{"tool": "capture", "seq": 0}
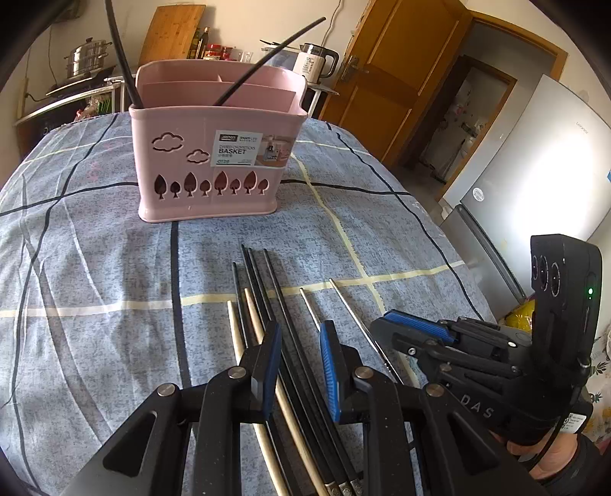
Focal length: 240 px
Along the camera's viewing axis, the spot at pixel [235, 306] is 16.6 centimetres out.
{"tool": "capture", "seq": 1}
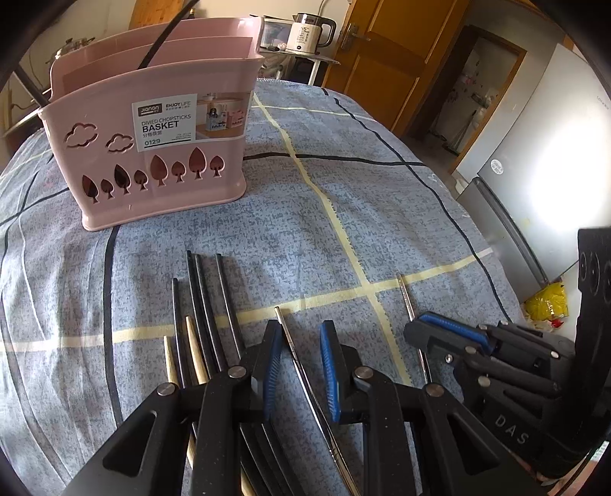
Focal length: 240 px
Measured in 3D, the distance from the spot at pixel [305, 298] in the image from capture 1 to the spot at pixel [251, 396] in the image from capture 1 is 7.7 centimetres.
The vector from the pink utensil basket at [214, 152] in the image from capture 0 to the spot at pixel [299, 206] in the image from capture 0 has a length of 12.0 centimetres.
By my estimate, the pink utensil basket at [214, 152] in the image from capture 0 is 16.4 centimetres from the camera.
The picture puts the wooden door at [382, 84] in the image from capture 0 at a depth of 108.8 centimetres.
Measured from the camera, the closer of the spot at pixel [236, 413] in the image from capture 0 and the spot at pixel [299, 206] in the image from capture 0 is the spot at pixel [236, 413] in the image from capture 0.
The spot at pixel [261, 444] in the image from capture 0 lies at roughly 11.3 centimetres from the camera.
